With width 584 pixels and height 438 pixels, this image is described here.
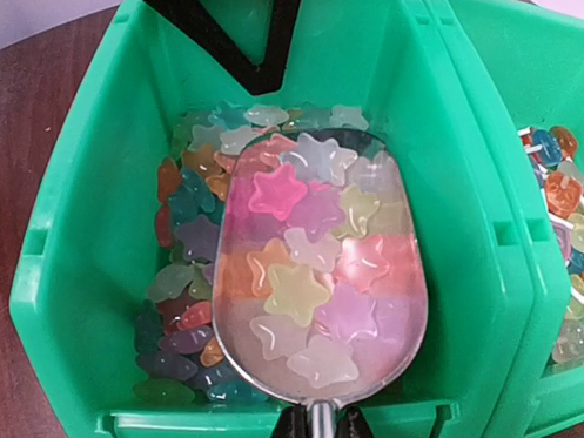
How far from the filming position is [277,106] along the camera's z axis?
0.625ft

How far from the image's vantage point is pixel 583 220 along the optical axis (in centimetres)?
17.1

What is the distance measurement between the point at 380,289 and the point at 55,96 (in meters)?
0.299

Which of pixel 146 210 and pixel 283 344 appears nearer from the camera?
pixel 283 344

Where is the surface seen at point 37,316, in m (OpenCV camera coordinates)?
(-0.057, 0.022, 0.075)

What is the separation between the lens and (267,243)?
0.370 ft

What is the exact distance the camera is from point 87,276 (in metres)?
0.098

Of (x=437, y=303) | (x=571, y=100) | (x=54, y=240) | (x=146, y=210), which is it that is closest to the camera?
(x=54, y=240)

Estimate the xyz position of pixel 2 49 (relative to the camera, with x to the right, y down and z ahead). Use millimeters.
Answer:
(-326, -184, 337)

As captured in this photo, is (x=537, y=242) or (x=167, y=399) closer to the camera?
(x=537, y=242)

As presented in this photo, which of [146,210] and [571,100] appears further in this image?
[571,100]

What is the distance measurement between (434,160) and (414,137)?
0.065 feet

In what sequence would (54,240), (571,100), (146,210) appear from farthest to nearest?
(571,100) → (146,210) → (54,240)

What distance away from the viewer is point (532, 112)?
196 millimetres

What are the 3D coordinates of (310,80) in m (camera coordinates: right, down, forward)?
(0.008, -0.065, 0.180)

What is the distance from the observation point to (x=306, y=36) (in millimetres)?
164

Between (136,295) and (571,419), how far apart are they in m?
0.159

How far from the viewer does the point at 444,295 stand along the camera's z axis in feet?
0.361

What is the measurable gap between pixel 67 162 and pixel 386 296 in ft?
0.301

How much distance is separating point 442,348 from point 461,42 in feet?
0.347

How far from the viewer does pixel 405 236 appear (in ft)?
0.366

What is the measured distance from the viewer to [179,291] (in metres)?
0.144

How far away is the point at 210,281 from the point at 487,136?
0.107 metres
